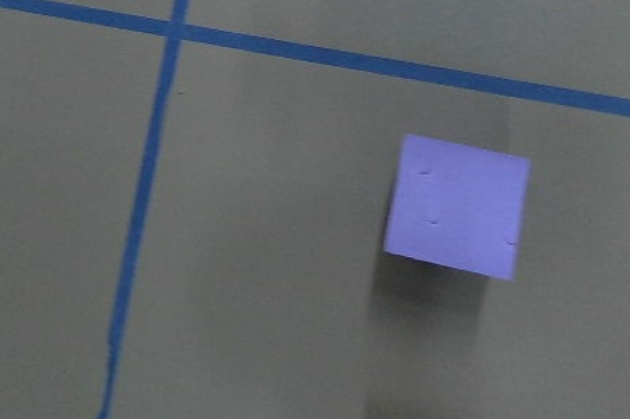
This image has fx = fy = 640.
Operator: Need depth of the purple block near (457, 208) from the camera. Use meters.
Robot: 0.313 meters
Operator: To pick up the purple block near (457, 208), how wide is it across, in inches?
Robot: 2.4 inches
